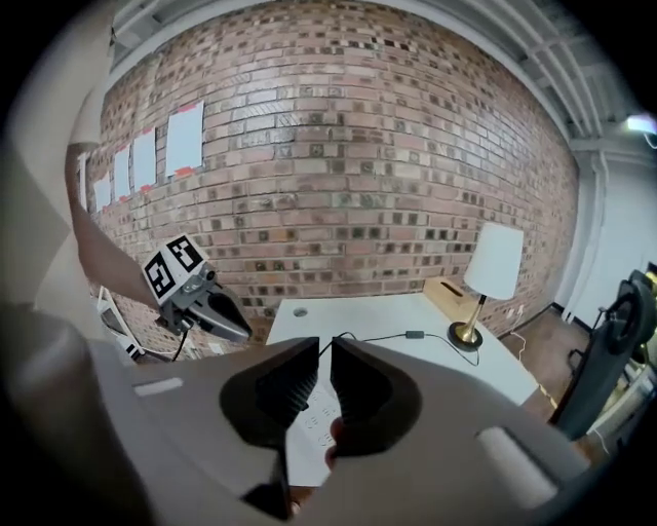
Does the spot at pixel x=407, y=340 or the spot at pixel x=342, y=225 sit farther from the camera?
1: the spot at pixel x=342, y=225
2: the spot at pixel x=407, y=340
1
What's the length of the vector from the spot at pixel x=227, y=261 to the spot at pixel x=404, y=302?
1: 51cm
2: 78cm
2
The spot at pixel x=317, y=401 vs the spot at pixel x=431, y=251, which is nearer the lens?
1: the spot at pixel x=431, y=251
2: the spot at pixel x=317, y=401
2
Need depth of the spot at pixel x=404, y=302 from the camera.
1: 62cm
2: 586cm
3: 277cm
4: 131cm
1
How far is the spot at pixel x=227, y=261 from where the picture was taken?
1: 11cm
2: 20cm
3: 34cm
4: 59cm
4
